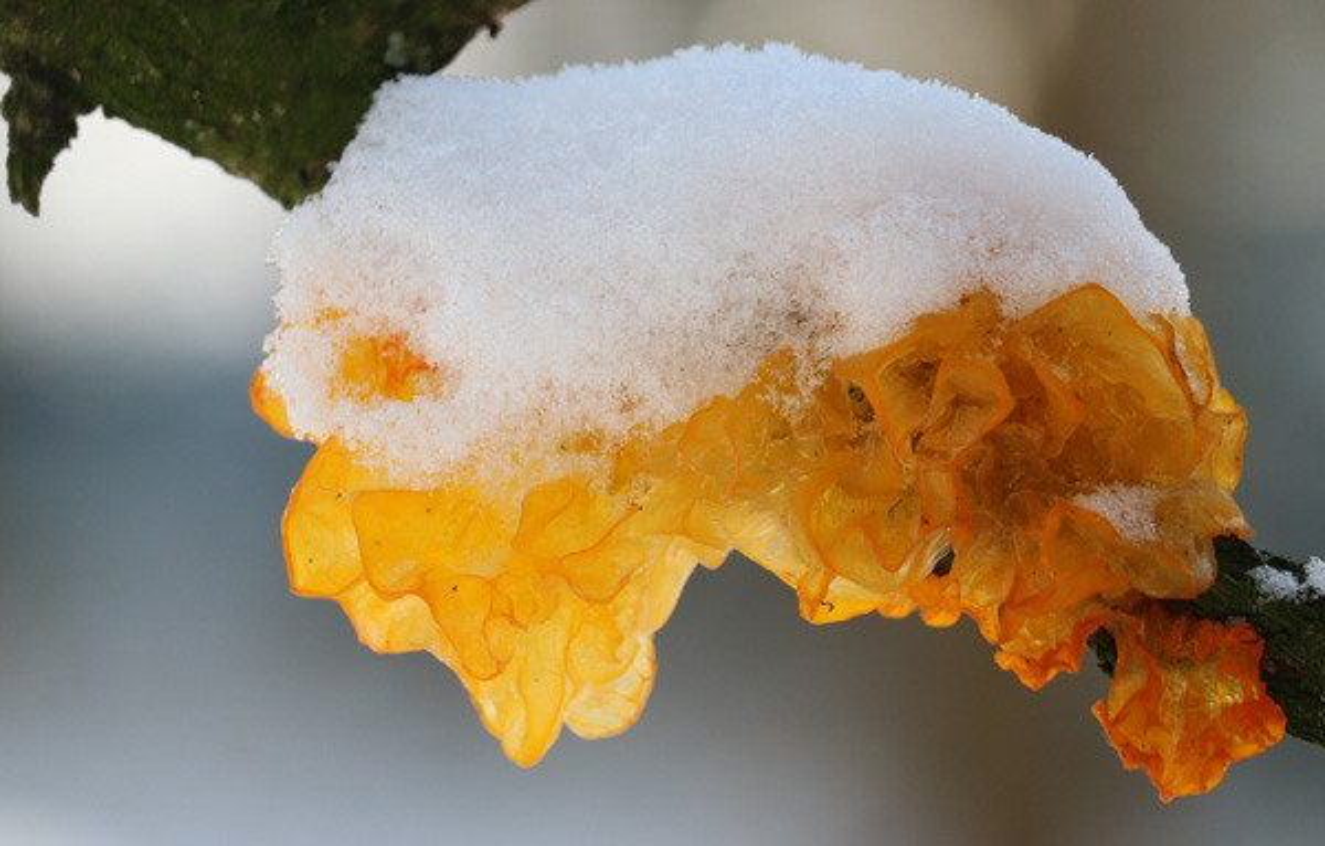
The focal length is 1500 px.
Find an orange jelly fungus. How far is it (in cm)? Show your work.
Position in the image: (838, 524)
Edge pixels: (290, 551), (1235, 506)
Size in pixels = sqrt((1235 - 290)^2 + (551 - 506)^2) = 946 px
True size: about 4.8 cm
Depth = focal length * true size / size in pixels = 1500 * 4.8 / 946 = 7.6 cm
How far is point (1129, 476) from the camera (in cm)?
7.4
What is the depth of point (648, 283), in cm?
7.6
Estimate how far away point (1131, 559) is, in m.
0.074
